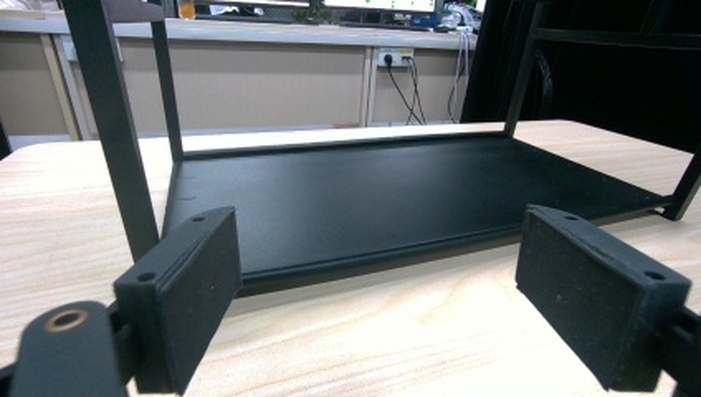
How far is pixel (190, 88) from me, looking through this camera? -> 132.7 cm
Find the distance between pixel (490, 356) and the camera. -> 16.4 cm
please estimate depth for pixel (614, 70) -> 106.4 cm
